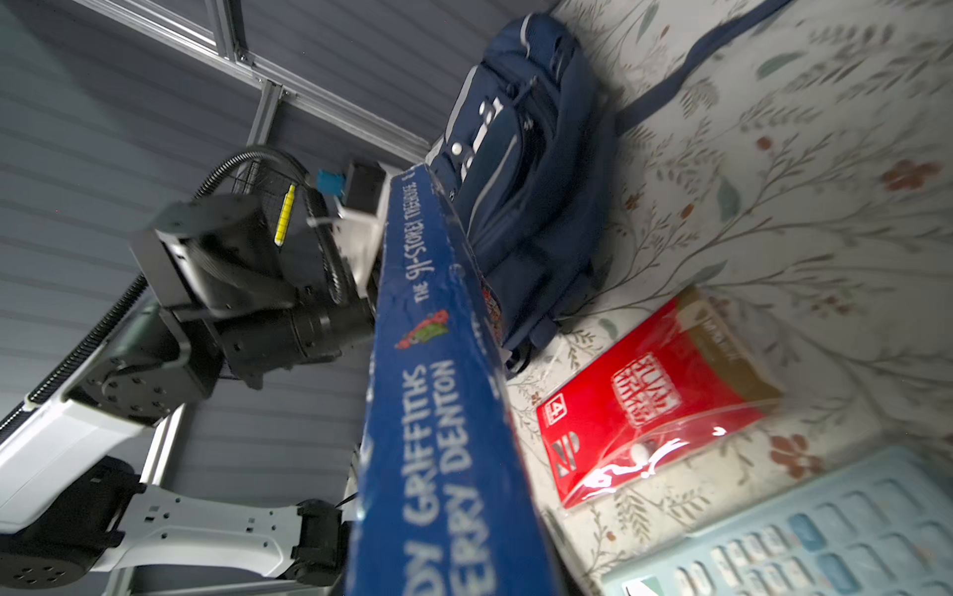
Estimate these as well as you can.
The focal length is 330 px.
**Question:** one word, left or right: which side of the bag at (521, 164) is the red packet at (676, 388) on in the picture? Return JSON.
**Answer:** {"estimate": "right"}

**Question:** Is the red packet at (676, 388) down or up from the bag at (521, 164), going by the image? Return JSON.
**Answer:** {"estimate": "down"}

**Question:** compared to the red packet at (676, 388), is the bag at (521, 164) closer to or farther from the camera? Return JSON.
**Answer:** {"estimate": "farther"}

